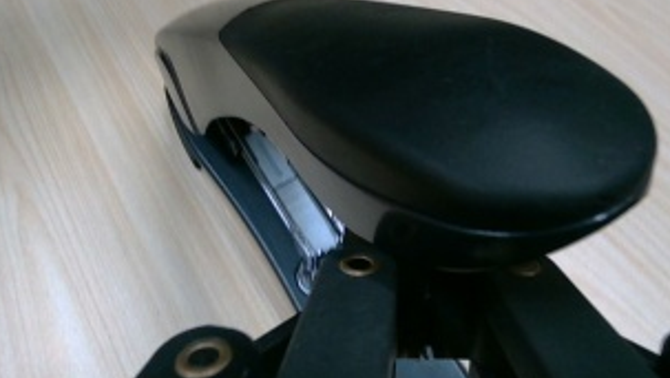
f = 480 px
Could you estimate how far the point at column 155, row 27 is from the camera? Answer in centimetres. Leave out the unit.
29.7
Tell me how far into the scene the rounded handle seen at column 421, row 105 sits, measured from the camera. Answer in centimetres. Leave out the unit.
7.3
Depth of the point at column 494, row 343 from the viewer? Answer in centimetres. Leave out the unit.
7.1
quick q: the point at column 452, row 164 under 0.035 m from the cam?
no
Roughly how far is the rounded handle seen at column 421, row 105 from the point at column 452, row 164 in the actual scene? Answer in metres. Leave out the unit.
0.012
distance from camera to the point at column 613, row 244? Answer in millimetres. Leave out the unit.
225
